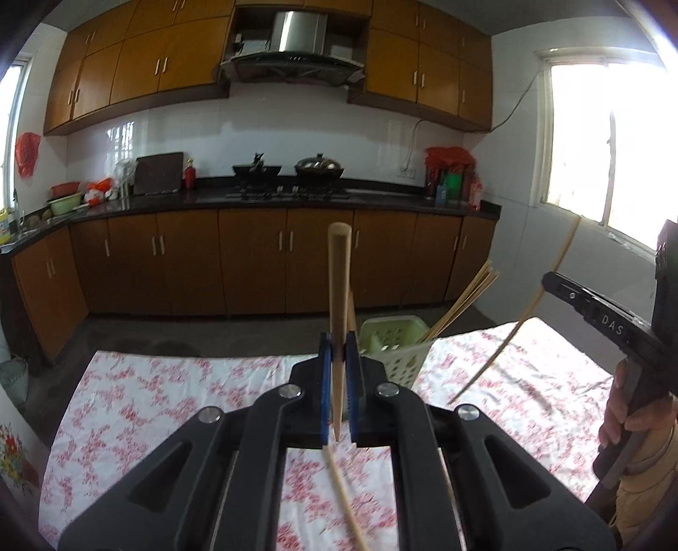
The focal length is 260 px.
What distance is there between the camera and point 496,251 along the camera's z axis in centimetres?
178.2

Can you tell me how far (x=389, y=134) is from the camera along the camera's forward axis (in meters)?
1.86

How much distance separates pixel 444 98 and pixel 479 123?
0.39m

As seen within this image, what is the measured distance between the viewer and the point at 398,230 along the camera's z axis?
157.6 centimetres

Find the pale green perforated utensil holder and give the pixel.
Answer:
[396, 343]

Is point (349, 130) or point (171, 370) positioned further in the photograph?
point (349, 130)

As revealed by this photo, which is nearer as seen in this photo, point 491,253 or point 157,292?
point 157,292

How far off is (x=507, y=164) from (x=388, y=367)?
199.6cm

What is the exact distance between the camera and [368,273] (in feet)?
5.41

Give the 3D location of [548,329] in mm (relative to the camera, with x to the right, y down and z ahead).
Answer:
(678, 170, 619)

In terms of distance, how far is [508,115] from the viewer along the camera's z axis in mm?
1409

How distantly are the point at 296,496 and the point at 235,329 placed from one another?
142.0 centimetres

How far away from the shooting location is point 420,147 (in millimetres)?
1951

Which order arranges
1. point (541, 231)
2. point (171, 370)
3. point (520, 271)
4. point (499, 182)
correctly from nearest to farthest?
point (171, 370)
point (541, 231)
point (520, 271)
point (499, 182)

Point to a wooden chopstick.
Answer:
(339,288)

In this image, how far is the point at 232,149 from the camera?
63.98 inches

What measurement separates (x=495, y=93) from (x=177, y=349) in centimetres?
296.7

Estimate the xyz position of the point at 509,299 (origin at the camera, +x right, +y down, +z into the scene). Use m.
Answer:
(1.300, 0.170, 1.662)

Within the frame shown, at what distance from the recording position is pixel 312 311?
1668mm
